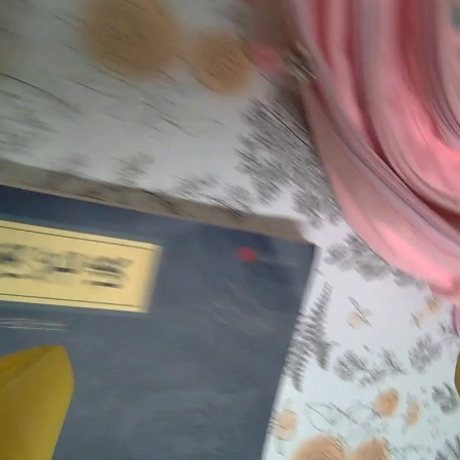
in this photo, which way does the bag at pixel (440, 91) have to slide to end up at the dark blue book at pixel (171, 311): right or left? left
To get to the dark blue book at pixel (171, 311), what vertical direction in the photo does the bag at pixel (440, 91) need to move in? down
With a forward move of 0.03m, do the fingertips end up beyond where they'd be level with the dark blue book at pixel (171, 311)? No
